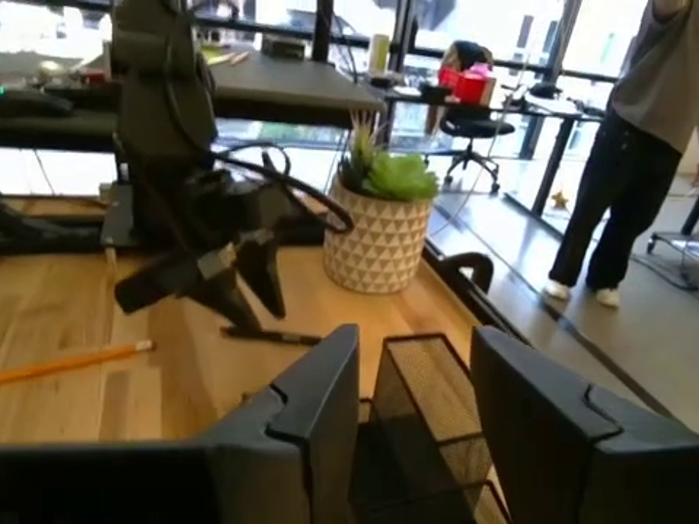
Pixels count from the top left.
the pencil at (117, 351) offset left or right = Left 0.251 m.
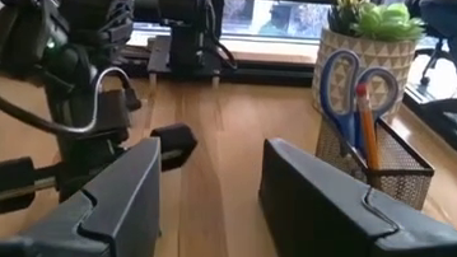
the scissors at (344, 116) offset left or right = Right 0.134 m.
